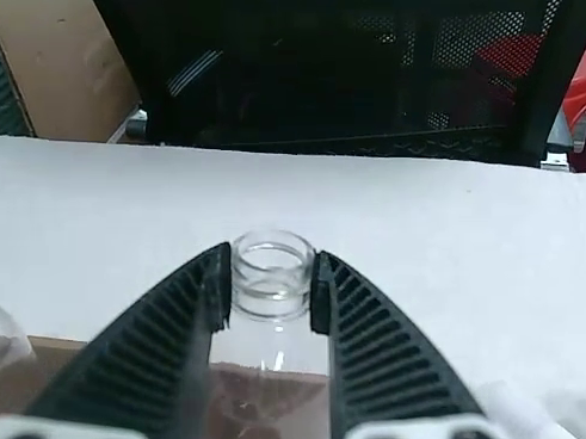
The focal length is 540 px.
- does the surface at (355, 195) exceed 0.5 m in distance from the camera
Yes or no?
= no
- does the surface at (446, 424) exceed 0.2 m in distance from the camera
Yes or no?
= no
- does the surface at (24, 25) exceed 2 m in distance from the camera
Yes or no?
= no
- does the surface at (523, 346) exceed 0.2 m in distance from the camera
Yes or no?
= yes
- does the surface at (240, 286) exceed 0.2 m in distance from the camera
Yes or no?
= no
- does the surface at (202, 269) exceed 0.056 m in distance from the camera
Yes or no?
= yes
